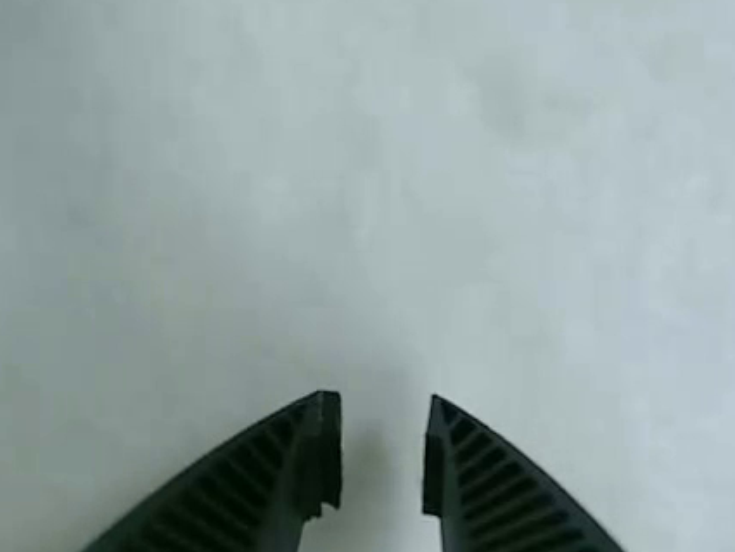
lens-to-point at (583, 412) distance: 14.4 cm
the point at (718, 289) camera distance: 14.3 cm
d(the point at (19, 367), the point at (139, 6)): 7.2 cm
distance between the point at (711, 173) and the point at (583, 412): 5.1 cm
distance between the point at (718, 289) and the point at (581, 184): 3.2 cm
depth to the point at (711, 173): 14.6 cm
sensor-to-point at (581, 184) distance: 14.9 cm
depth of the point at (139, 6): 15.3 cm
